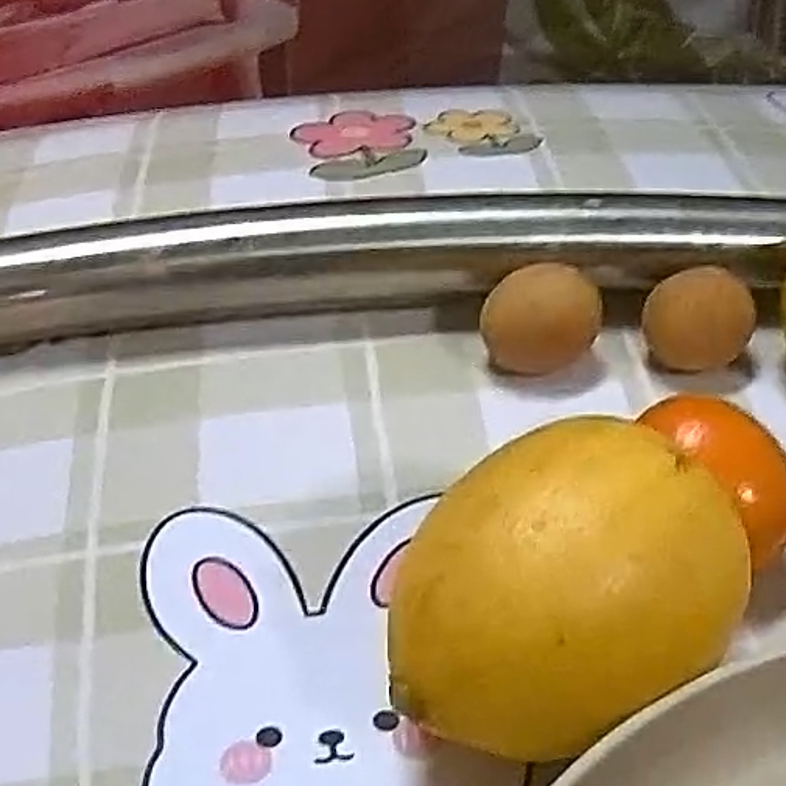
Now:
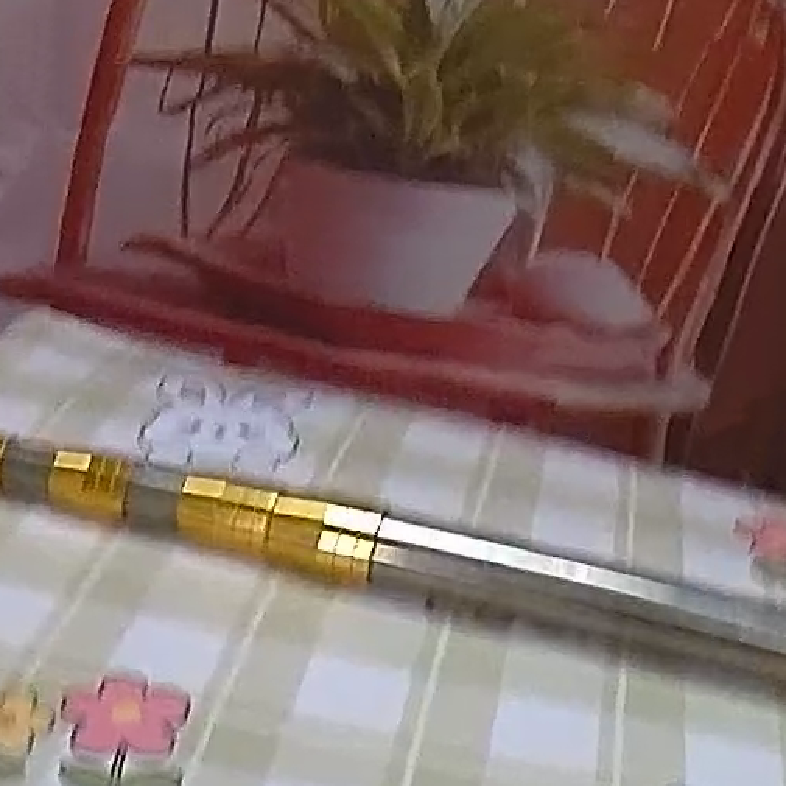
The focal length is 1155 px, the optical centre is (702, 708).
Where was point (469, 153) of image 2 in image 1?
out of view
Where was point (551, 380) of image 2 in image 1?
[103, 66]
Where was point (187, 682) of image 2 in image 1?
out of view
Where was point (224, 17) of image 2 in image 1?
out of view
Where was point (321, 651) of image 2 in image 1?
out of view
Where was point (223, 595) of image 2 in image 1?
out of view
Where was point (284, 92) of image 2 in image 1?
out of view
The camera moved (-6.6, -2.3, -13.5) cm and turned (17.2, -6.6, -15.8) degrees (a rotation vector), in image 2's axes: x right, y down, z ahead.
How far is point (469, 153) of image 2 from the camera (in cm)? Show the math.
Same point in image 1: out of view, so can't triangulate
Depth by eye ~ 58.4 cm
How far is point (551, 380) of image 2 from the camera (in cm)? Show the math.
Same point in image 1: (103, 66)
Lens distortion: too large to triangulate
Depth by eye ~ 68.7 cm
